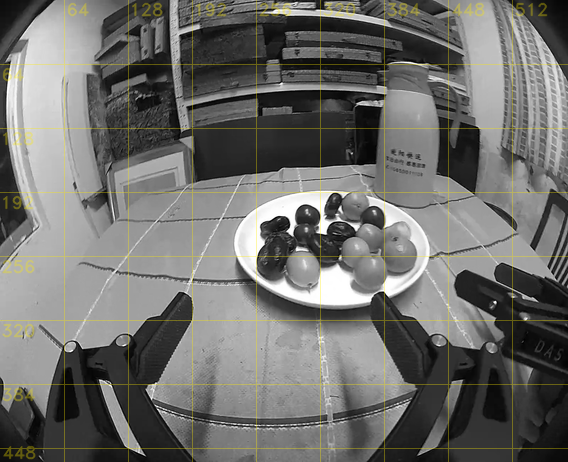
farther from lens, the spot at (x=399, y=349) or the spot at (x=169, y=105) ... The spot at (x=169, y=105).
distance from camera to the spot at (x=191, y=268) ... 0.288 meters.
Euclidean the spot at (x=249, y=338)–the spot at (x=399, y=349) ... 0.154 meters.
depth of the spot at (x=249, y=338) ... 0.193 meters.
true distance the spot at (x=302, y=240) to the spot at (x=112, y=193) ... 1.355 meters.
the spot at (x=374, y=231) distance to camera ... 0.259 meters.
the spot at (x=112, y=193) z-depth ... 1.053 meters.
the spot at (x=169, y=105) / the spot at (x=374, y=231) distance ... 1.315 meters.
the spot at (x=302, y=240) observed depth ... 0.287 meters.
